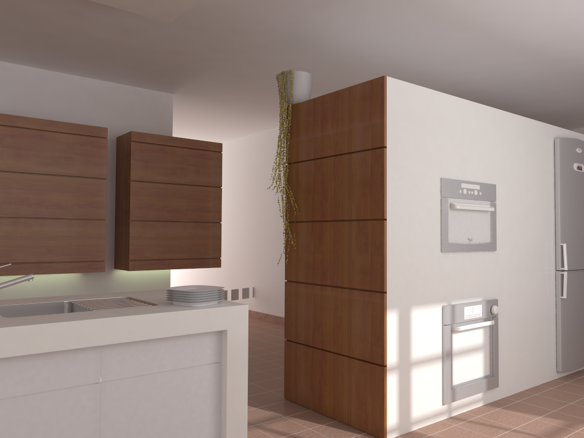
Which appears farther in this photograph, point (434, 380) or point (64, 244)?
point (64, 244)

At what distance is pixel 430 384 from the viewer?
301 cm

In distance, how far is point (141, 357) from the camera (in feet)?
6.58

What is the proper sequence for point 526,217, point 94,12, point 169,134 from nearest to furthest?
point 94,12, point 526,217, point 169,134

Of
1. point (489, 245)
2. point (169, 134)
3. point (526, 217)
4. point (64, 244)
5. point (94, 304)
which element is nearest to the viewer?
point (94, 304)

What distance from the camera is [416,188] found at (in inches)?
117

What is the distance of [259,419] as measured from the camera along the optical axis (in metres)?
3.06

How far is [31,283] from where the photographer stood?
4.20m

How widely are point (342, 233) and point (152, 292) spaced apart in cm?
114

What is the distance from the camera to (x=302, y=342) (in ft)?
10.9

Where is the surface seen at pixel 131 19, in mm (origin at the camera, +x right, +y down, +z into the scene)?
(-1041, -1288, 3293)

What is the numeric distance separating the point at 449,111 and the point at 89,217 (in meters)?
2.88

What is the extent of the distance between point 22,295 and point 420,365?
3191 mm

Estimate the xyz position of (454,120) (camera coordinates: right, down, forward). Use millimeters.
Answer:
(1031, -626, 3225)

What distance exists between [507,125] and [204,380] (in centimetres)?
276

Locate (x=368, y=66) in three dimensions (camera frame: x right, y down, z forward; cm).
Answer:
(62, -125, 418)

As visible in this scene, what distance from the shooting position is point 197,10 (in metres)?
3.15

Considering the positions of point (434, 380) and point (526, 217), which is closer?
point (434, 380)

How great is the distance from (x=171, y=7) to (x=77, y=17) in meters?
0.87

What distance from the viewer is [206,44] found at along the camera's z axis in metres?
3.71

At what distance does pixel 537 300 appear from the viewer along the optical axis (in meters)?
3.84

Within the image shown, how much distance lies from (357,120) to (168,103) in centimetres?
262

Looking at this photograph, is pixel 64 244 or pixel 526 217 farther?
pixel 64 244
